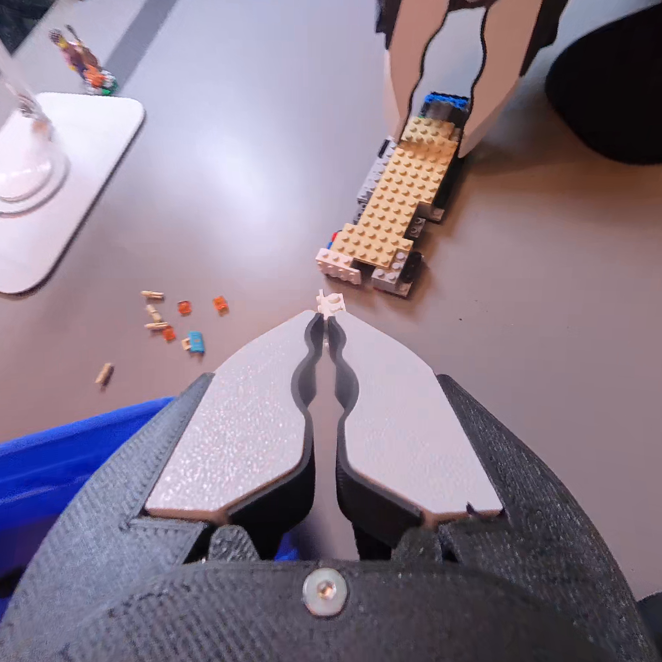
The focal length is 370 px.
Q: From the camera, how far is the grey table at column 249, row 168? [inches] Just the number.
A: 12.6
Q: From the camera, how far is the spot at column 101, row 69? [inches] Just the number.
A: 16.2
Q: Can you tell if the spot at column 497, row 503 is closer to the camera than the spot at column 401, row 358? Reply YES or NO.
A: YES
